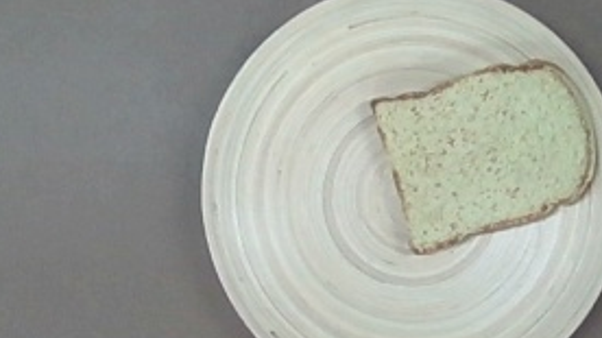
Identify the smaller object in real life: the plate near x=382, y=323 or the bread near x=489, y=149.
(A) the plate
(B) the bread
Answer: B
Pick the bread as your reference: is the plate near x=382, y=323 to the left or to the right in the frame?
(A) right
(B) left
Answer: B
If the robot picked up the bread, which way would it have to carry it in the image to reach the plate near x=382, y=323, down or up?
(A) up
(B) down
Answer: B
